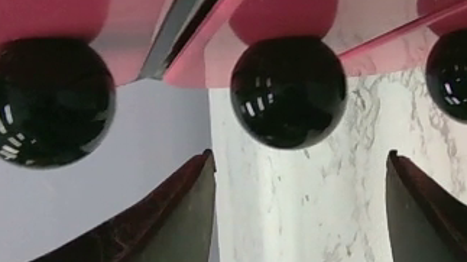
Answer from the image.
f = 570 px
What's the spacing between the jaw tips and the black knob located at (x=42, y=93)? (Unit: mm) approximately 65 millimeters
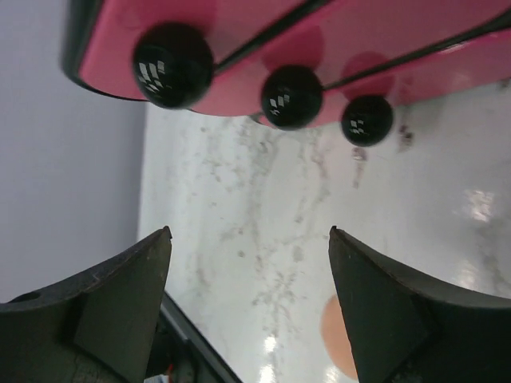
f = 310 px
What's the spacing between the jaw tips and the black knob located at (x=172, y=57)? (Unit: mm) approximately 83 millimeters
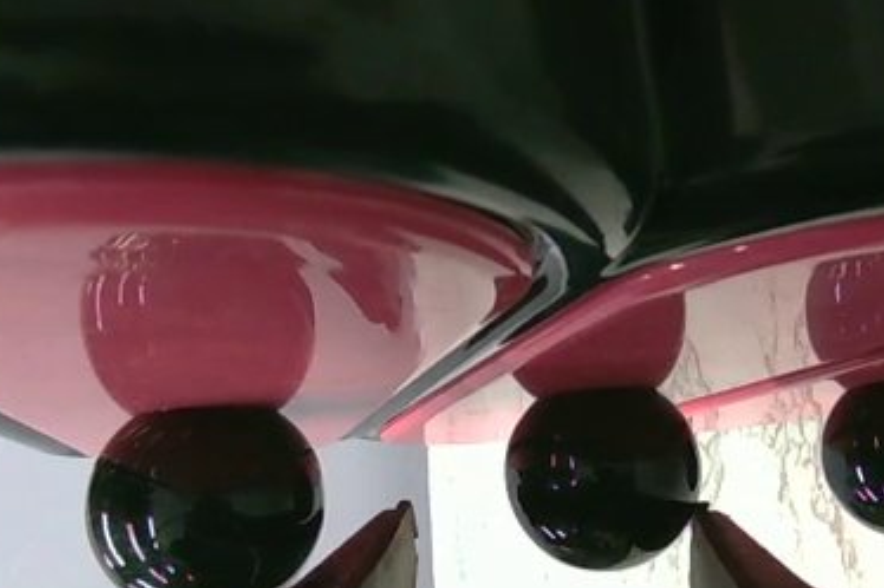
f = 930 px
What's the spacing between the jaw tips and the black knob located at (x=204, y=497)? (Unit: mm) approximately 55 millimeters
